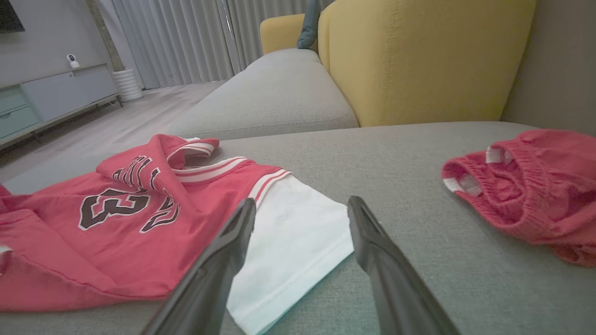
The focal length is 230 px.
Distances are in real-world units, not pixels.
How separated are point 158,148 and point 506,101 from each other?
700mm

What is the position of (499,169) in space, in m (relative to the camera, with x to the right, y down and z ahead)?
(0.202, -0.018, 0.225)

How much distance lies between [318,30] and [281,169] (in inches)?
85.47

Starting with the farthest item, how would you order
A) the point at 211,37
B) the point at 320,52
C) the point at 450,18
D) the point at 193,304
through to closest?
the point at 211,37 → the point at 320,52 → the point at 450,18 → the point at 193,304

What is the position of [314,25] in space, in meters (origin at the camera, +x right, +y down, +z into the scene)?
(0.150, -1.476, 2.071)

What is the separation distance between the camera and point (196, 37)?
10.525 feet

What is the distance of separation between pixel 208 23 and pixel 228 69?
62.6cm

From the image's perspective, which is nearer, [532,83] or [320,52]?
[532,83]

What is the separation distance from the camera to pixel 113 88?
2654 millimetres

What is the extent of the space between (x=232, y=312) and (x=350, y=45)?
2.640 ft

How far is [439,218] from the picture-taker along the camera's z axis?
0.669 feet

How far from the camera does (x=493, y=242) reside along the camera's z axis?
0.590 feet

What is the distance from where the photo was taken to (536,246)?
0.17 m

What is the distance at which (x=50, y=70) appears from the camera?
2.15 m

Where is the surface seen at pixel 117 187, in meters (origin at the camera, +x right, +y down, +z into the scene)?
(-0.236, 0.001, 0.295)

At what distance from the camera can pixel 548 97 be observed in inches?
16.58

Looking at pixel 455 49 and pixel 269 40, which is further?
pixel 269 40

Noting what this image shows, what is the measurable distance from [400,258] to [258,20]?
152.65 inches

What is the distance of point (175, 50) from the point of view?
10.799 feet

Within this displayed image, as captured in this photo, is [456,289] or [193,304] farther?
[456,289]

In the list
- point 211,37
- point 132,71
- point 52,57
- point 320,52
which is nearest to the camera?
point 320,52

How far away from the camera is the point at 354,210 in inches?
3.84

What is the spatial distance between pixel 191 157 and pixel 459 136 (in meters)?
0.41
